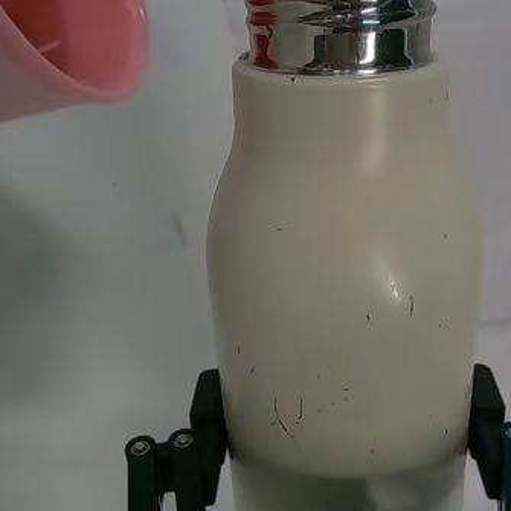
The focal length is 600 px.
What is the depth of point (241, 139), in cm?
12.9
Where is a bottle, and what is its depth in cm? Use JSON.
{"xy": [345, 229], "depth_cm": 12.1}
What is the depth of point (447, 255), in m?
0.129
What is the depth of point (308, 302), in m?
0.125
